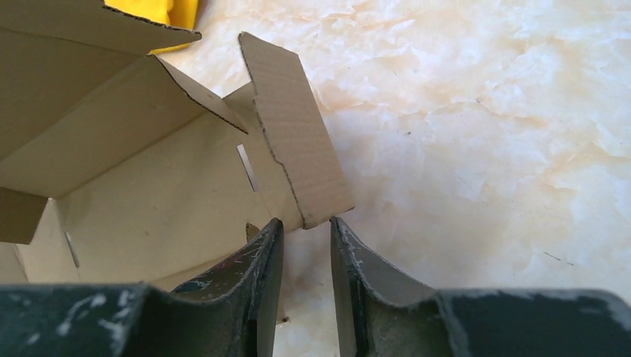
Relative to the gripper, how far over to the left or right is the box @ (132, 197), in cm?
About 12.5 cm to the left, I think.

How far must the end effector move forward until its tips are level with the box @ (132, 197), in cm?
Roughly 5.6 cm ahead of the tips.

